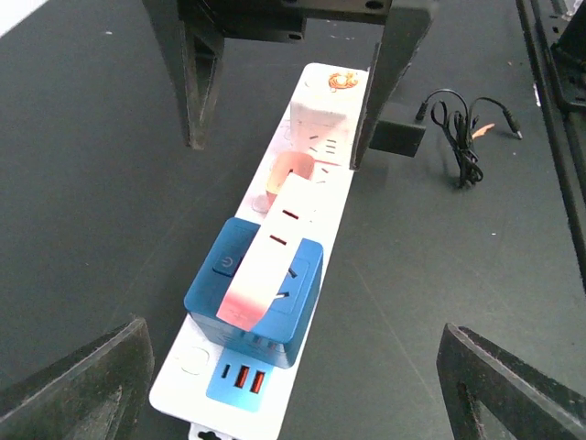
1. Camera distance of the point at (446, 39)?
18.7 in
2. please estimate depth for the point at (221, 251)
7.7 in
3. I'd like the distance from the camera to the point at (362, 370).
9.6 in
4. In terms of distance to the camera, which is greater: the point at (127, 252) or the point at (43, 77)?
the point at (43, 77)
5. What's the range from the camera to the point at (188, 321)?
9.2 in
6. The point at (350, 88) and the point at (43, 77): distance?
15.7 in
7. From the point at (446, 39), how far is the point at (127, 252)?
18.4 in
